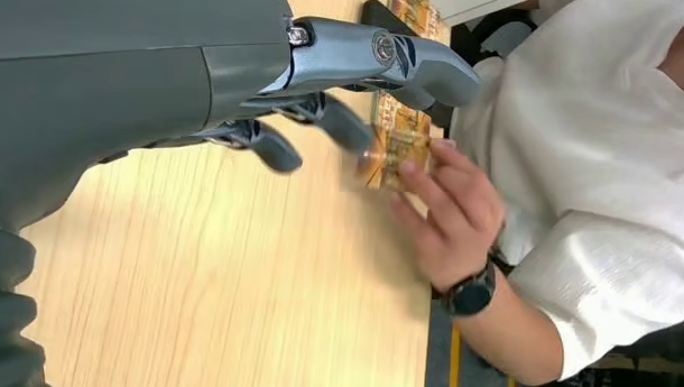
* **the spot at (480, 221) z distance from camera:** 422 millimetres.
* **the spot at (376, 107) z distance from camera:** 467 millimetres.
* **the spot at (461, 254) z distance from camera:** 426 millimetres.
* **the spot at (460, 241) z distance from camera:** 423 millimetres.
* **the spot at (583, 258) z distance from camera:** 498 millimetres.
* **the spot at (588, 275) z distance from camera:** 490 millimetres.
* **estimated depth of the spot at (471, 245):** 424 millimetres.
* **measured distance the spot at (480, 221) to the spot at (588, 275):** 162 millimetres.
